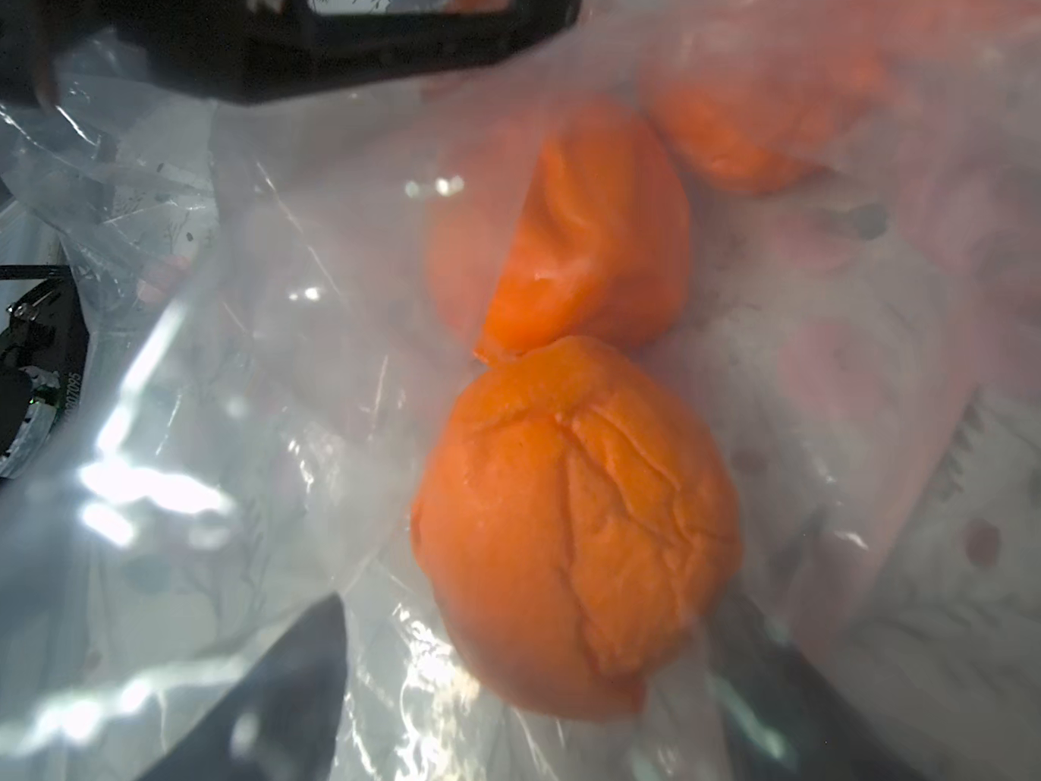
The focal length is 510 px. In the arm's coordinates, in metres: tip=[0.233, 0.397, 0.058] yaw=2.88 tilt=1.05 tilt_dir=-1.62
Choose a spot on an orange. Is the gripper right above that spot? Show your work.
Orange: pixel (576, 540)
Where the gripper would land: (539, 625)
Error right in the image ≈ 0.010 m
Error up in the image ≈ 0.012 m
Image right, in the arm's axes = (cos(yaw), sin(yaw)) = (cos(2.88), sin(2.88)) = (-0.966, 0.259)
Image up, in the arm's axes = (-sin(yaw), cos(yaw)) = (-0.259, -0.966)
Move = error right × image right + error up × image up = 0.010 × (-0.966, 0.259) + 0.012 × (-0.259, -0.966) = (-0.013, -0.009) m
New position = tip + move = (0.233, 0.397) + (-0.013, -0.009) = (0.220, 0.388) m
Distance to move = √((-0.013)² + (-0.009)²) = 0.016 m
Lined up (within 0.02 m)? 0.016 < 0.02, so yes
